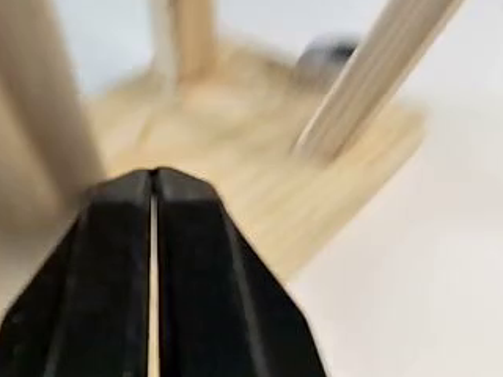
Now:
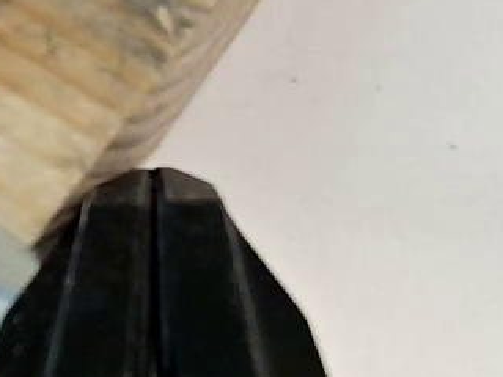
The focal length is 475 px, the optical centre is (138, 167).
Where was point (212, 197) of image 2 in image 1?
on the gripper
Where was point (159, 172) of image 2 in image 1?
on the gripper
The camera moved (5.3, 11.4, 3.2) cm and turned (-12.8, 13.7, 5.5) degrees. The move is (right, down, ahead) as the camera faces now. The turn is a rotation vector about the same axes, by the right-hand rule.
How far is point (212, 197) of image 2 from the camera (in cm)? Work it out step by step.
In image 1: it moves with the camera, so can't triangulate
Depth ≈ 8.0 cm
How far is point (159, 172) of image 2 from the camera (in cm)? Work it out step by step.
In image 1: it moves with the camera, so can't triangulate
Depth ≈ 8.6 cm
